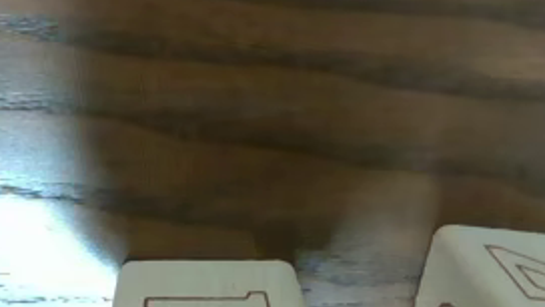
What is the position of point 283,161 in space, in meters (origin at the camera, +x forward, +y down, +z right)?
(0.106, 0.001, 0.001)

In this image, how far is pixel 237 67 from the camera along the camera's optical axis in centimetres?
10.0

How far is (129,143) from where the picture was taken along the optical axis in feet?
0.334

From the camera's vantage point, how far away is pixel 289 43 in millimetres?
99

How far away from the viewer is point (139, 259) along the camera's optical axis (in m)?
0.109

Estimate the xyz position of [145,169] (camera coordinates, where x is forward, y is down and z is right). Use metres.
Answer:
(0.103, 0.003, -0.021)

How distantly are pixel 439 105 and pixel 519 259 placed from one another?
0.087 ft

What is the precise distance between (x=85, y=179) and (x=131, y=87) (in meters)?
0.017

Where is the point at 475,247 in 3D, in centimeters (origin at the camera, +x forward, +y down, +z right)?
(10.6, 1.5, 3.2)

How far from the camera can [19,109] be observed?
0.098 meters

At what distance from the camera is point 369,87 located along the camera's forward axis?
0.103 meters

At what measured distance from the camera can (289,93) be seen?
0.102 meters

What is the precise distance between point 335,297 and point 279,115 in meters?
0.035

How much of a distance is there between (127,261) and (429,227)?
2.02 inches

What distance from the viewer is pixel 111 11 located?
0.310 feet

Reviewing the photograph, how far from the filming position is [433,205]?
4.38 inches
